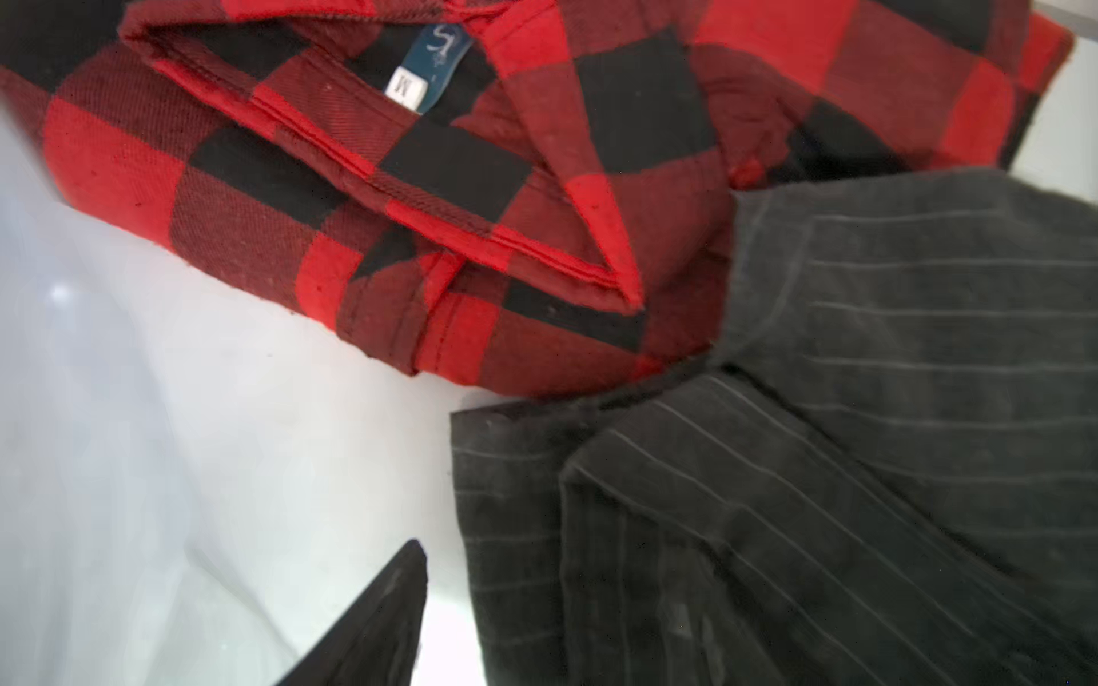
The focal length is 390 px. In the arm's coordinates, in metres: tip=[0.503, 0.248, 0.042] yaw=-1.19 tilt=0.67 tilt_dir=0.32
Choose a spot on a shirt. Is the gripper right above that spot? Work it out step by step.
Shirt: at (501, 236)
Going straight down, the gripper lands at: (546, 532)
Gap right in the picture ≈ -0.015 m
Gap up in the picture ≈ 0.078 m
Picture right, in the arm's axes = (cos(yaw), sin(yaw)) = (cos(-1.19), sin(-1.19)) = (0.372, -0.928)
Picture up, in the arm's axes = (-sin(yaw), cos(yaw)) = (0.928, 0.372)
Move = gap right × picture right + gap up × picture up = -0.015 × (0.372, -0.928) + 0.078 × (0.928, 0.372) = (0.067, 0.043) m
Target = tip + move = (0.503, 0.248) + (0.067, 0.043) = (0.570, 0.291) m
Length of the move = √(0.067² + 0.043²) = 0.080 m
Lined up (within 0.02 m)? 0.080 ≥ 0.02, so no
